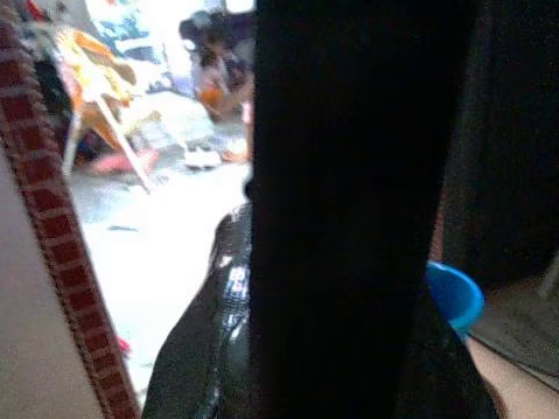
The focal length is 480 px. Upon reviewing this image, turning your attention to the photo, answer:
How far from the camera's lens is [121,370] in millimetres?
946

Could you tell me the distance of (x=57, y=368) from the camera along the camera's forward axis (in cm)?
88.9

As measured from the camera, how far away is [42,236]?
2.591ft

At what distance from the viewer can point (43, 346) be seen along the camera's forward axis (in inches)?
33.93

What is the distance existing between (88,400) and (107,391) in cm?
4.2

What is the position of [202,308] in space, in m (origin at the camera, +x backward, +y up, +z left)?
(-0.070, -0.015, 0.011)

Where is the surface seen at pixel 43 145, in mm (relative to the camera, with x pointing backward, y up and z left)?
(-743, 102, 375)

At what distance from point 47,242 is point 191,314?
0.822m

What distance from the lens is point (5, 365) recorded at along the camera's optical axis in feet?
2.767

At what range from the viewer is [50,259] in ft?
2.656

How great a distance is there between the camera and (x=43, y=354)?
34.13 inches

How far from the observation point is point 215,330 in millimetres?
65

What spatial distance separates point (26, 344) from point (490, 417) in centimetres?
95.0

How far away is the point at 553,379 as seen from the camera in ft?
3.783

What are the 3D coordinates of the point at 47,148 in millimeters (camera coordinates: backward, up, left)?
(-747, 97, 371)

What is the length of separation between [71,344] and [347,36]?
3.163ft
